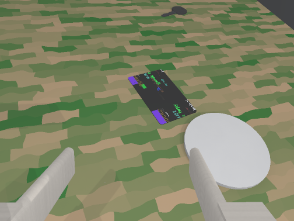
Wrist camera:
I want to know how far the coaster at [229, 150] is from the key at [175, 10]. (in centimetres) Answer: 31.1 cm.
From the camera, how far is the key at [175, 10] (centimetres)? Answer: 48.3 cm.
Let me check the distance from the card at [161, 96] to point [188, 90]. (in centimetres) Answer: 4.2 cm.
Which one is more distant from the lens: the coaster at [229, 150] or point [169, 208]? Answer: The coaster at [229, 150].
What's the camera depth reading for the card at [161, 96] (centimetres)? Answer: 32.4 cm.
Can you tell me which is farther away, point [271, 17] or point [16, 67]? Answer: Point [271, 17].
Which of point [92, 51] and point [35, 131] is at the front, depth-wise? Answer: Point [35, 131].
Please tell me the depth of point [206, 140] as seen from the camera. (in centimetres) Answer: 28.4 cm.
